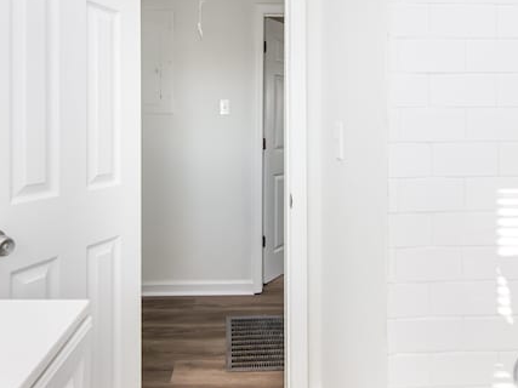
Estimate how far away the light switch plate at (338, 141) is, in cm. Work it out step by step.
Opposite edges: (339, 121), (339, 161)
Physical size ≈ 12.7 cm
Apparent size = 161 − 121 = 40 px
Focal length ≈ 410 px
Distance = focal length × physical size ÷ apparent size = 410 × 12.7 ÷ 40 = 130.2 cm
